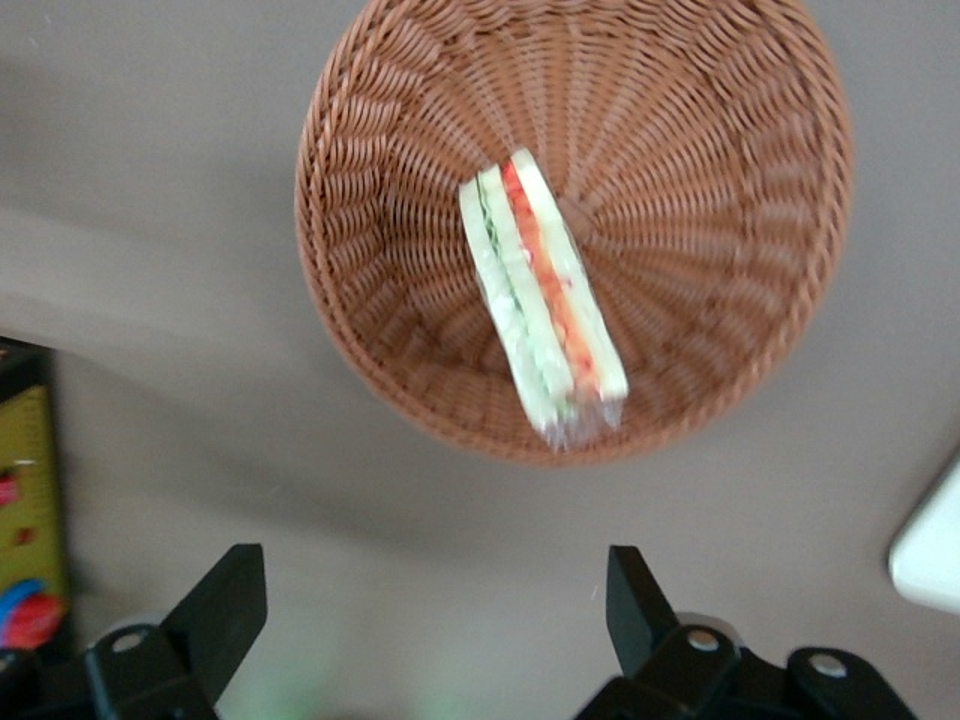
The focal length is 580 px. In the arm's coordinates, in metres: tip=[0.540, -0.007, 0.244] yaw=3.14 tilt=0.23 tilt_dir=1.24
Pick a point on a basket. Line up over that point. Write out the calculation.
Basket: pixel (720, 197)
Spot straight below the gripper: (489, 316)
Gap right in the image ≈ 0.138 m
Gap up in the image ≈ 0.072 m
Image right, in the arm's axes = (cos(yaw), sin(yaw)) = (cos(3.14), sin(3.14)) = (-1.000, 0.002)
Image up, in the arm's axes = (-sin(yaw), cos(yaw)) = (-0.002, -1.000)
Move = gap right × image right + gap up × image up = 0.138 × (-1.000, 0.002) + 0.072 × (-0.002, -1.000) = (-0.138, -0.072) m
Goal = tip + move = (0.540, -0.007) + (-0.138, -0.072) = (0.402, -0.079) m
Distance to move = √((-0.138)² + (-0.072)²) = 0.156 m
Already lined up (within 0.02 m)? 0.156 ≥ 0.02, so no
